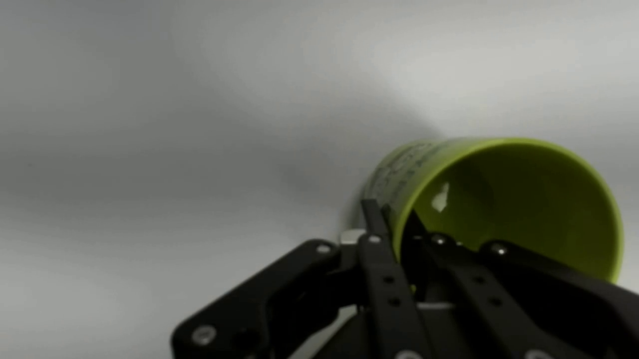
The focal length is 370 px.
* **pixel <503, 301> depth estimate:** 89 mm
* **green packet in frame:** no
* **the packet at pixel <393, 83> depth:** not found
